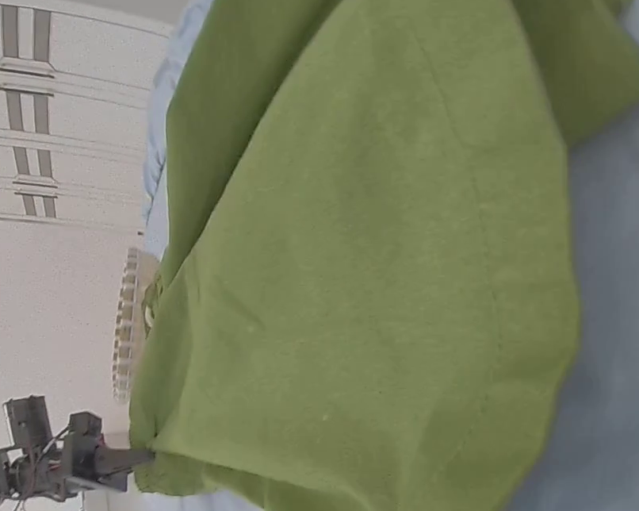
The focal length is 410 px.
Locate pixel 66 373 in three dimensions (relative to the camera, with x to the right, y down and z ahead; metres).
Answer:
(-1.663, 0.663, 2.448)

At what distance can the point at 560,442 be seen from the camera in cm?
8.1

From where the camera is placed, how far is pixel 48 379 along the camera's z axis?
2.389m

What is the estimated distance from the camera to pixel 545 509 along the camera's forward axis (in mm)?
79

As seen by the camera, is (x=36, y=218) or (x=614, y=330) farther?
(x=36, y=218)

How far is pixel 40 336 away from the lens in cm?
237.7

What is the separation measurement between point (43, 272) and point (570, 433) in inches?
114.61

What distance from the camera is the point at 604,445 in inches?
2.81

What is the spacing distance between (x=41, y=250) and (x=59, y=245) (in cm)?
11.1

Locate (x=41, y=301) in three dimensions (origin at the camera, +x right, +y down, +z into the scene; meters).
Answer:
(-1.737, 0.193, 2.388)

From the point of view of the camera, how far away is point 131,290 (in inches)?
23.23

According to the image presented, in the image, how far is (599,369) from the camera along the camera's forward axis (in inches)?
3.06

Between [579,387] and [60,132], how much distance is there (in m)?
2.162

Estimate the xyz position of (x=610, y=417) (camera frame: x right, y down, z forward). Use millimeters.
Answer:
(65, 34, 72)

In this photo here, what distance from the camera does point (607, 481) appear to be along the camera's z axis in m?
0.068

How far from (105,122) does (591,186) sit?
2.014m

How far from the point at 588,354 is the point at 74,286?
289.3 centimetres

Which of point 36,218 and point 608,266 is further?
point 36,218

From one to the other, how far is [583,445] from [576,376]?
0.017m

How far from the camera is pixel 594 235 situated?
87 mm

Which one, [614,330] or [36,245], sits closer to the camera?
[614,330]
